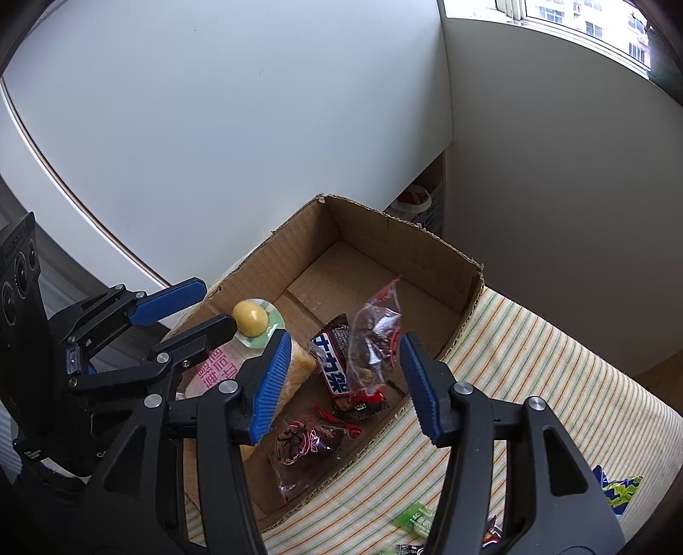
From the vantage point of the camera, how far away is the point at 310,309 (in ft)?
0.774

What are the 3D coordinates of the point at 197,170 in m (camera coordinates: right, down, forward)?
(-0.138, -0.094, 0.210)

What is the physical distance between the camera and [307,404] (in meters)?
0.178

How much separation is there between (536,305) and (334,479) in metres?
0.877

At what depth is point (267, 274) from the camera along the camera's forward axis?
23.5 centimetres

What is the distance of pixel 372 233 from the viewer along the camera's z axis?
0.744 ft

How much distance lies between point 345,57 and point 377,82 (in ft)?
0.233

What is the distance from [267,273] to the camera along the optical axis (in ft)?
0.770

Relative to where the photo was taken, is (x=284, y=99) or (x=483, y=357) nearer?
(x=483, y=357)

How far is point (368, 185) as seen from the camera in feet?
1.337

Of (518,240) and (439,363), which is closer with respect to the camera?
(439,363)

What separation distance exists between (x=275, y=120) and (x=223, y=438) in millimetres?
281

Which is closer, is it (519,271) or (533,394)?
(533,394)

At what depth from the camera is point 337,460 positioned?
0.133 metres

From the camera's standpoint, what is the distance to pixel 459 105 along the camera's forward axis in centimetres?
45.2

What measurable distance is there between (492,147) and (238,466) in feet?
2.108

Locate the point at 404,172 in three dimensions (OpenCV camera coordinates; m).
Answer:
(0.118, -0.185, 0.468)

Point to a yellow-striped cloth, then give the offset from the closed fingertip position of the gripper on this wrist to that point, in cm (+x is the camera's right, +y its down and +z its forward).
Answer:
(534, 375), offset (14.8, 4.7, 2.4)
